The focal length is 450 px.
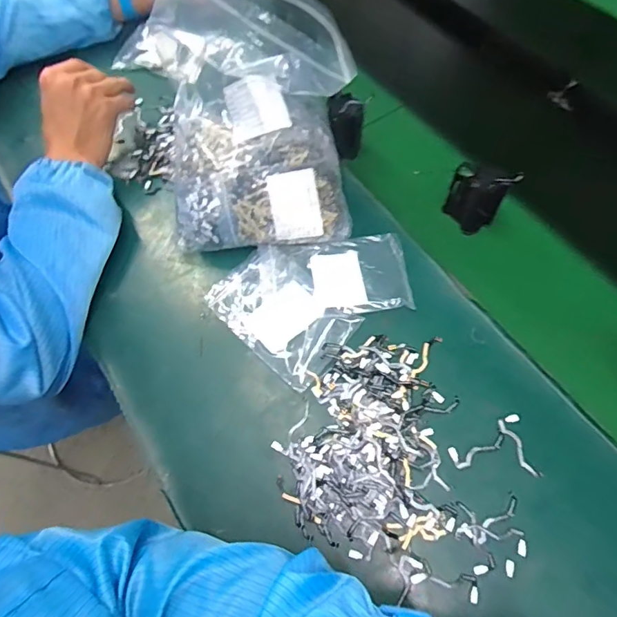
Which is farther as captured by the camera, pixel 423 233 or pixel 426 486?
pixel 423 233

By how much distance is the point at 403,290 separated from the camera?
45.1 centimetres

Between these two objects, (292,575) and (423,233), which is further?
(423,233)

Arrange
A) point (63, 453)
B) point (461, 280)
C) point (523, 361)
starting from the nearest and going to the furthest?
point (523, 361) → point (461, 280) → point (63, 453)

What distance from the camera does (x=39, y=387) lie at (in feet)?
1.412

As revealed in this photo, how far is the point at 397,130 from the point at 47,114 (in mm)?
403

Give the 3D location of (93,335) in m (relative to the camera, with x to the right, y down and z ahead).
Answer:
(-0.231, 0.029, 0.489)

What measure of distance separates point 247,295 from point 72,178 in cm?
21.8

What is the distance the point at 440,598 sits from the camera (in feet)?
1.128

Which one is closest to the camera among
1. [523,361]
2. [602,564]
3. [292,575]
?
[292,575]

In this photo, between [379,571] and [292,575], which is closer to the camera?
[292,575]

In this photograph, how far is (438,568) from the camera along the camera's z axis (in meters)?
0.352

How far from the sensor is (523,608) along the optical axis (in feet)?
1.108

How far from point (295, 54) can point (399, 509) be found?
0.389 m

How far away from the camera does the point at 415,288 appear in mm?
453

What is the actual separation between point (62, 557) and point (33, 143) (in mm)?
535

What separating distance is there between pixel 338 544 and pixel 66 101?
50.8 centimetres

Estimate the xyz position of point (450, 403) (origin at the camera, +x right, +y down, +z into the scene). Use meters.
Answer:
(0.128, 0.086, 0.407)

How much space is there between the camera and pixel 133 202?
529 millimetres

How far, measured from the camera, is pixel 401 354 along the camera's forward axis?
42.9cm

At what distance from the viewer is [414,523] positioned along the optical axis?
0.365 metres

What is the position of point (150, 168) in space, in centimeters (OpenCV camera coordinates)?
(-19.3, -17.0, 55.3)

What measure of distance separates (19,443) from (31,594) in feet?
1.998
